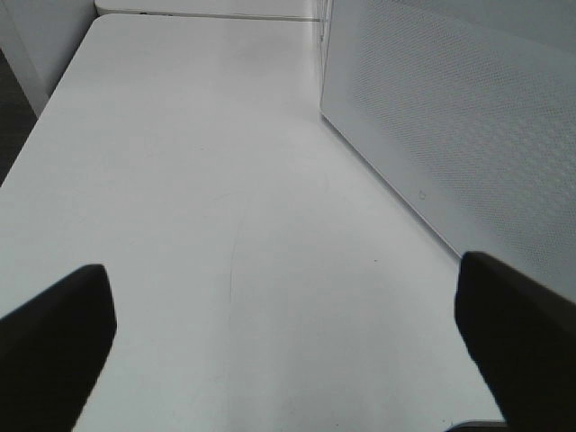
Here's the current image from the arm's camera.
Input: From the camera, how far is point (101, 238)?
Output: 43.2 centimetres
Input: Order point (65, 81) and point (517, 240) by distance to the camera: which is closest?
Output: point (517, 240)
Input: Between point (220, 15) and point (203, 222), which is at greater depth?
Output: point (220, 15)
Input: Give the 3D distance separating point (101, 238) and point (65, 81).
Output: 26.9 centimetres
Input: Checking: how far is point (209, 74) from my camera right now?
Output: 60.5 centimetres
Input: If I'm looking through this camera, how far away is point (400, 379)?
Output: 35.5 centimetres
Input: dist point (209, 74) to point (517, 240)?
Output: 43.2 centimetres
